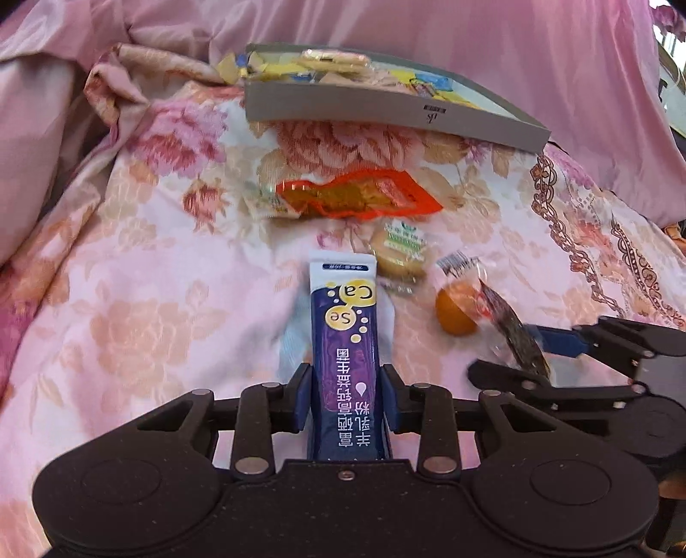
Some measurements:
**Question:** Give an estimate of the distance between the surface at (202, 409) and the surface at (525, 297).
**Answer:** 26.3 centimetres

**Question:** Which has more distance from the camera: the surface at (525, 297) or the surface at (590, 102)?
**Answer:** The surface at (590, 102)

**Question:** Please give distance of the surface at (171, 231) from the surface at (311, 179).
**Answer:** 13.6 centimetres

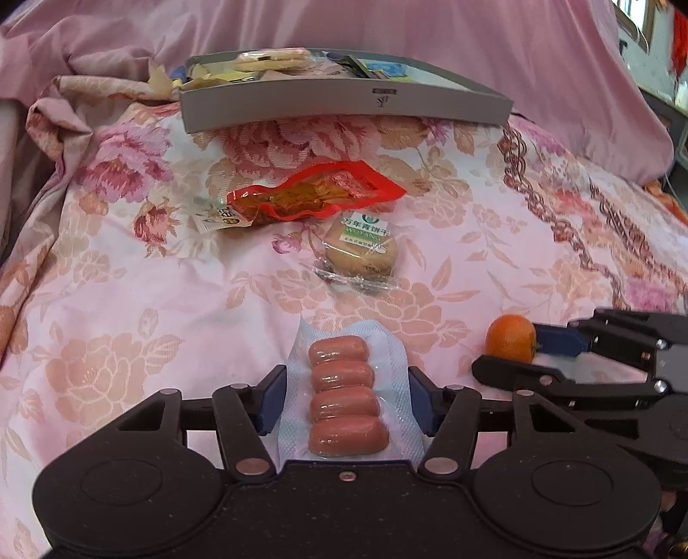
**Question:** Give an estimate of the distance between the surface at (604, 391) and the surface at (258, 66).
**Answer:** 33.6 centimetres

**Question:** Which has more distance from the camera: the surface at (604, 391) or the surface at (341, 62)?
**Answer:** The surface at (341, 62)

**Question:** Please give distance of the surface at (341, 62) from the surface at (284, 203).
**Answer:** 16.5 centimetres

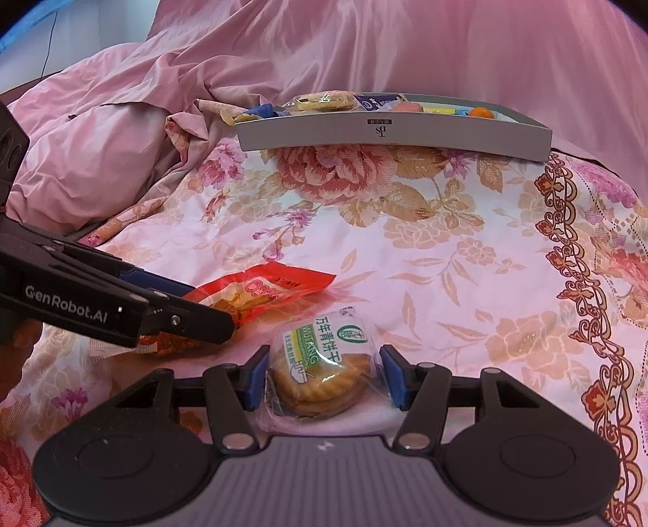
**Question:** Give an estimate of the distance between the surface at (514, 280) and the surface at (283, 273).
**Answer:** 17.1 centimetres

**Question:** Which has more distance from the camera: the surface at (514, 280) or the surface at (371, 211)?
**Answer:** The surface at (371, 211)

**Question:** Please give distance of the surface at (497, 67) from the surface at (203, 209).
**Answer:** 55.7 centimetres

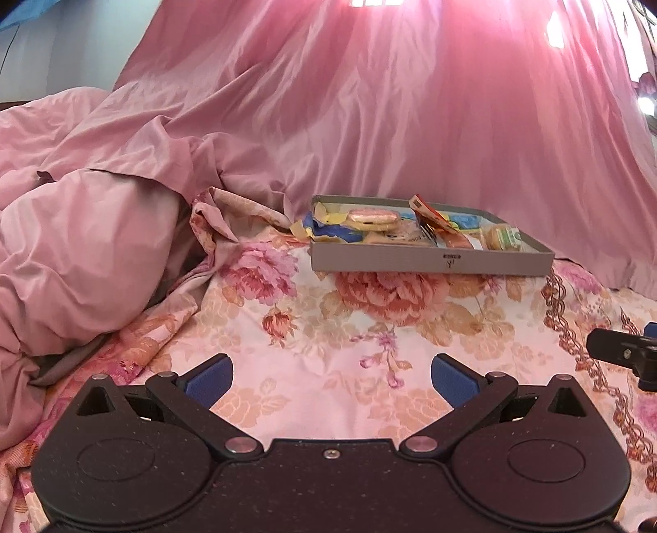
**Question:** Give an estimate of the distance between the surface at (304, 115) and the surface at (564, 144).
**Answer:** 63.0 centimetres

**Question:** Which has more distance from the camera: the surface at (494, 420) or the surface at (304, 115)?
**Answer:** The surface at (304, 115)

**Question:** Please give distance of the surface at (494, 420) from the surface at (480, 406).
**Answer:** 0.8 centimetres

